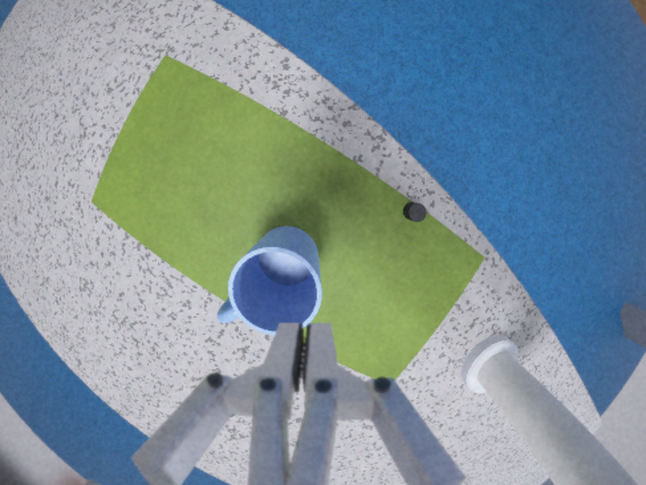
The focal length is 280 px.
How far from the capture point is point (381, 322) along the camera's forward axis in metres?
0.306

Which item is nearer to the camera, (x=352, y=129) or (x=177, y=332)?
(x=352, y=129)

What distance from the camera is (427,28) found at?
3.410 ft

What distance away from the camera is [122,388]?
12.61 inches

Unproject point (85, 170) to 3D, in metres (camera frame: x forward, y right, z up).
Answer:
(0.258, -0.305, 0.088)

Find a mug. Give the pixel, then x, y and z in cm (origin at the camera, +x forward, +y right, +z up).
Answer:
(275,282), at (28.8, -5.0, -4.2)

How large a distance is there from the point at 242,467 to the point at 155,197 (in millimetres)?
443

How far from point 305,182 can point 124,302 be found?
278 millimetres

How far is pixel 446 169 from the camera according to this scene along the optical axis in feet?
3.881

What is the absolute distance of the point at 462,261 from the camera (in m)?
0.296

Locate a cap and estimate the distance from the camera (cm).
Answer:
(414, 211), 26.3 cm

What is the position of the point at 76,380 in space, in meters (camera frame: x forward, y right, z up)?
(1.368, -1.901, -1.080)

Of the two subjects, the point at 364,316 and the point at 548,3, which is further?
the point at 548,3

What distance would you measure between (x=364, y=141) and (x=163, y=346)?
13.59 inches

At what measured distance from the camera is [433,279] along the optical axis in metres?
0.299

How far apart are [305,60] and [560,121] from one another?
1.524m

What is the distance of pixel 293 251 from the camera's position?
0.182 metres

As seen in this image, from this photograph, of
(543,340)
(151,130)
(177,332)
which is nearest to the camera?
(151,130)

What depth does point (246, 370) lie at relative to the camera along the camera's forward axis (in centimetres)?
31.4
